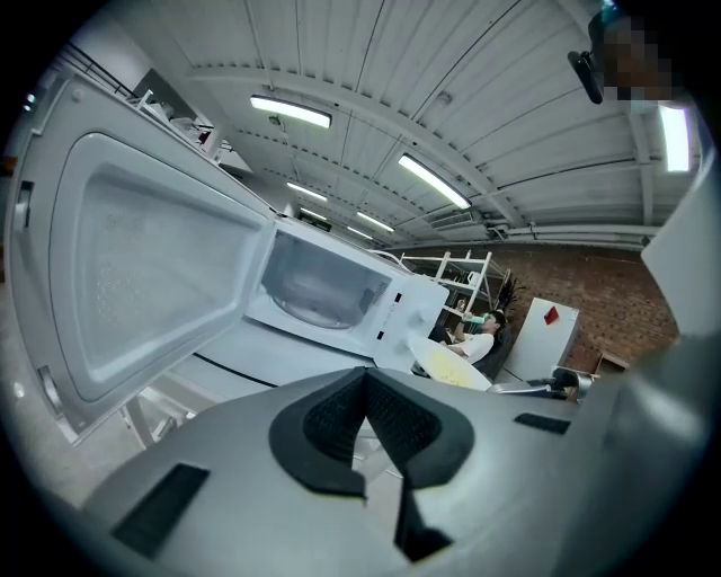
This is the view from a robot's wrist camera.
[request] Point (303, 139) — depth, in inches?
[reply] The depth of point (303, 139) is 96.7 inches.
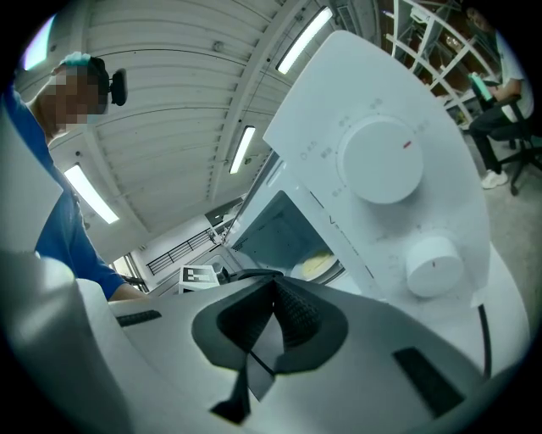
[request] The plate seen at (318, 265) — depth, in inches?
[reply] The depth of the plate seen at (318, 265) is 10.1 inches.
